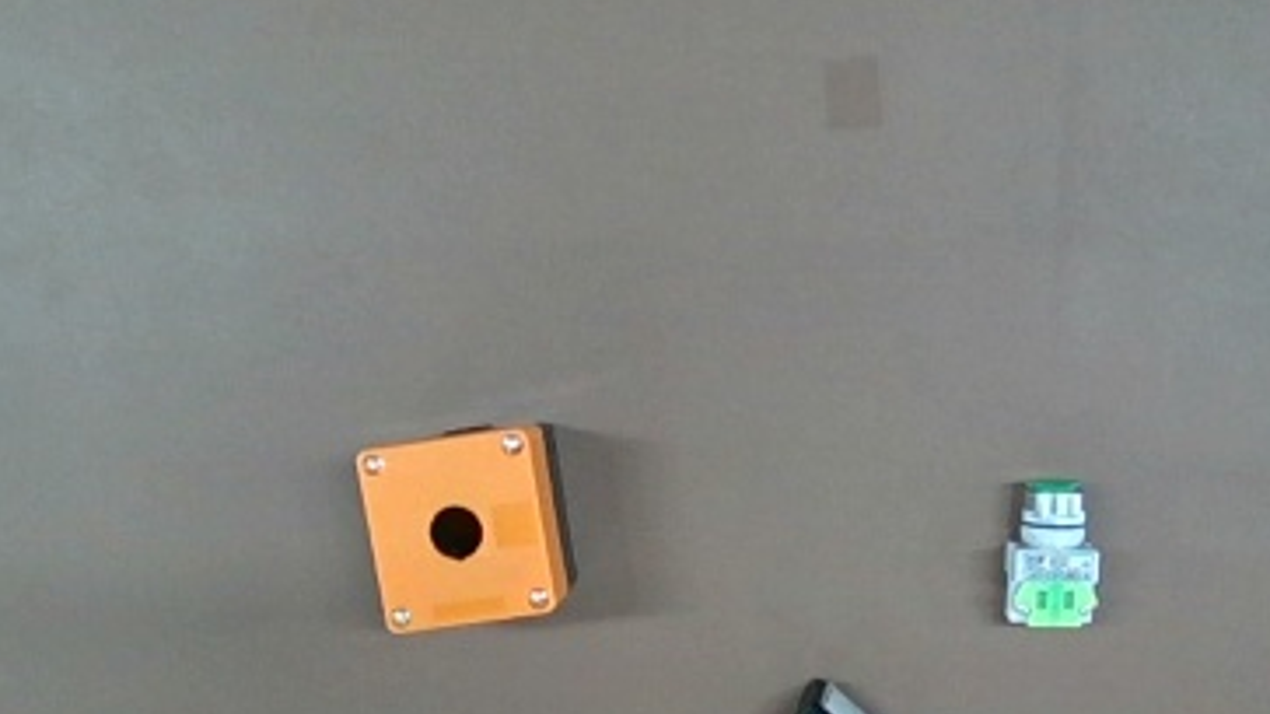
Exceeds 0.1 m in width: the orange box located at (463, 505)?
no

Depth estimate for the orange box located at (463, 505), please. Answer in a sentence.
The estimated depth of the orange box located at (463, 505) from the camera is 55.1 cm.

